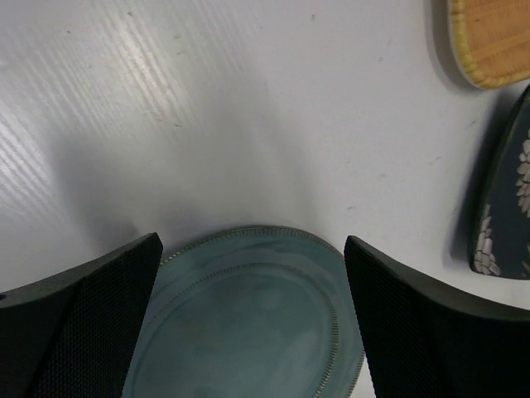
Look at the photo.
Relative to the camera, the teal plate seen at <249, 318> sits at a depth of 23cm.
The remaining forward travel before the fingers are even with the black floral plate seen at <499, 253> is 10cm.
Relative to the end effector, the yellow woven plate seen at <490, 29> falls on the right.
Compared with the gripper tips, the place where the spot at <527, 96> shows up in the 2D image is higher.
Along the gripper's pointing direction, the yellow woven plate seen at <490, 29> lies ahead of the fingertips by 21cm.
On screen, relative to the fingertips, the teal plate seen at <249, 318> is lower.
